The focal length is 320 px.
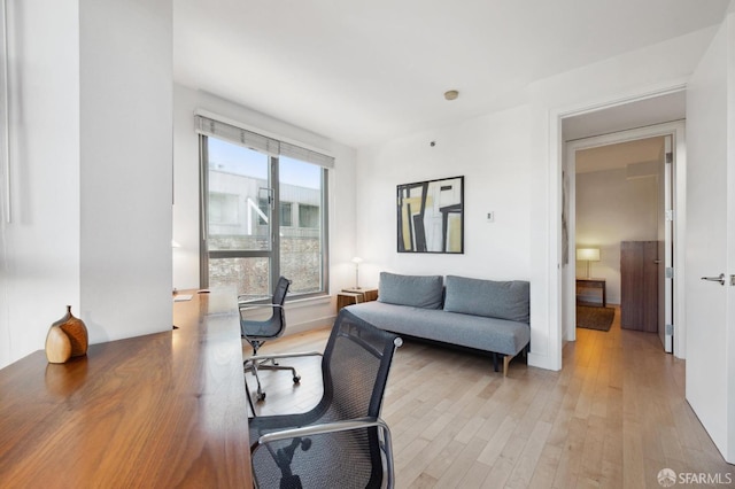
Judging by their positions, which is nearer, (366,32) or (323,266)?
(366,32)

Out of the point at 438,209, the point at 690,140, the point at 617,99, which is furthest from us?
the point at 438,209

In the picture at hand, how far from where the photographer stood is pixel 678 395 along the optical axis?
7.80 ft

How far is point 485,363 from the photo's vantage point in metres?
3.13

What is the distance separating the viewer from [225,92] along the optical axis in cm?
323

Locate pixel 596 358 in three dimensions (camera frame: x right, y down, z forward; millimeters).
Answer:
(2295, 1145, 3189)

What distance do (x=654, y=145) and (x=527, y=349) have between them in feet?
11.6

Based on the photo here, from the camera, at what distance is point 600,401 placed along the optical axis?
232cm

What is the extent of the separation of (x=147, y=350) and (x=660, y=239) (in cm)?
502

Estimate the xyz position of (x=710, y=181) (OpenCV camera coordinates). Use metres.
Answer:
(1.99, -0.36, 1.85)

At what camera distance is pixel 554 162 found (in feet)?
9.39

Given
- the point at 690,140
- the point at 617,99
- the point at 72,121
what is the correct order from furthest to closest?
the point at 617,99
the point at 690,140
the point at 72,121

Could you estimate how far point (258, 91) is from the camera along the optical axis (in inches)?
126

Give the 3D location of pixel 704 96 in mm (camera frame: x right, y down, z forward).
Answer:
(2070, -906, 1955)

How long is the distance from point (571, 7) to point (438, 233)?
2.53 meters

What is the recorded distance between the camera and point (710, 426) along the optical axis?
6.08 feet

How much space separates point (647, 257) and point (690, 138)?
8.62 feet

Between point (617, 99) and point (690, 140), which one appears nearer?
point (690, 140)

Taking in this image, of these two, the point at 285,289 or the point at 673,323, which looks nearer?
the point at 285,289

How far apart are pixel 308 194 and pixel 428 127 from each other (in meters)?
1.85

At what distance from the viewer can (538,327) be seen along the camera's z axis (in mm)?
2986

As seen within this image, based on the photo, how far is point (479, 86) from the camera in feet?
10.1

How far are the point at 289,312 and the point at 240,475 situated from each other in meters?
3.66
